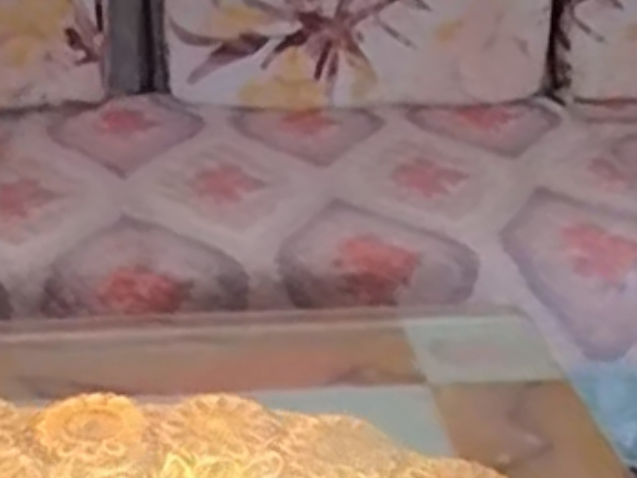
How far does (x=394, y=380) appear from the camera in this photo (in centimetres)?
89.3

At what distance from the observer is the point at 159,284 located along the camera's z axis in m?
1.28

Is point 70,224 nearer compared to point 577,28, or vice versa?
point 70,224

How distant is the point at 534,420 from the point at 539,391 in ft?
0.12

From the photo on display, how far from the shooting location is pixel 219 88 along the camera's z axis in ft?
5.51

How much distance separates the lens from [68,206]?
135.0 centimetres

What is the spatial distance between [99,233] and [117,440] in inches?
21.20

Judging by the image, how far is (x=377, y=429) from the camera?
2.731ft

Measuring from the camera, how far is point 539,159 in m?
1.60

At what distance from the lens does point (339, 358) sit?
0.91 m

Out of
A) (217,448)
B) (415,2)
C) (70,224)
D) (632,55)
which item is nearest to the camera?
(217,448)

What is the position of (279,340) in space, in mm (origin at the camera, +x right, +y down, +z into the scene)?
(-32, 83, 945)

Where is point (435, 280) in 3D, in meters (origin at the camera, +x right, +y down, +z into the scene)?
(0.129, 0.046, 1.307)

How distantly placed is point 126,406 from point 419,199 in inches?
27.33

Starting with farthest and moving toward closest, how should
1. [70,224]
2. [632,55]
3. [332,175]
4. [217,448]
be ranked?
1. [632,55]
2. [332,175]
3. [70,224]
4. [217,448]

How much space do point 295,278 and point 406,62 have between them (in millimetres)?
516

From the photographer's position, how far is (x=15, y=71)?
1.60m

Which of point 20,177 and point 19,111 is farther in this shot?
point 19,111

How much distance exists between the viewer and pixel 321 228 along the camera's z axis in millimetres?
1360

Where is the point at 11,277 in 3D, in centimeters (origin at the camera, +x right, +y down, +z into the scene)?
(-34.0, 4.3, 126.1)

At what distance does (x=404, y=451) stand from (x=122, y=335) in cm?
27.0

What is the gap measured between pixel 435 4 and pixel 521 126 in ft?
0.71

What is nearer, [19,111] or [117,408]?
[117,408]
